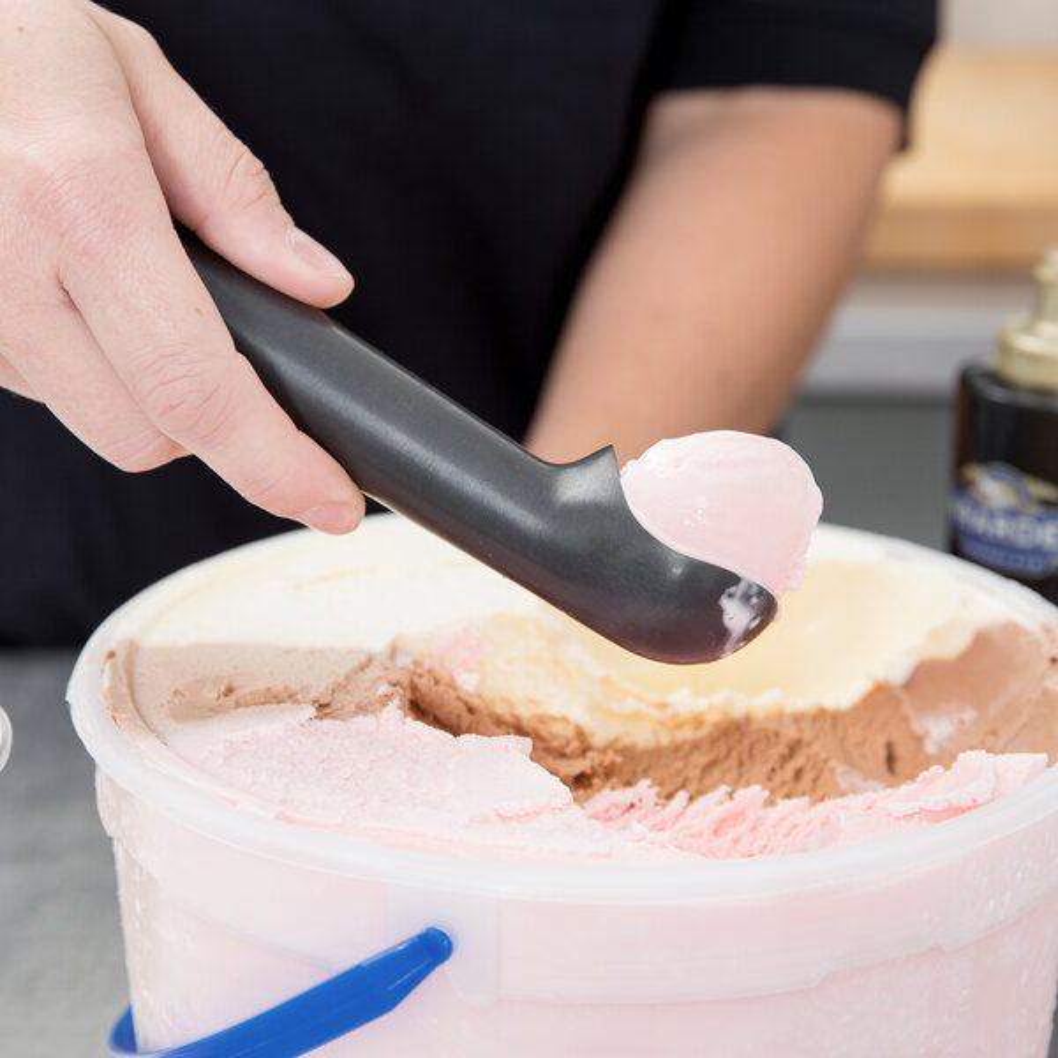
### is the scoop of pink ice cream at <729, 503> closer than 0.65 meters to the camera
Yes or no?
yes

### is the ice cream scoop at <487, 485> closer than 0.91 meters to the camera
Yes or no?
yes

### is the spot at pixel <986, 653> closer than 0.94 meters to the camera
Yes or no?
yes

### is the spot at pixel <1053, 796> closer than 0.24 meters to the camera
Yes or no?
no

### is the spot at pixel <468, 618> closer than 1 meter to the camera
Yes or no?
yes

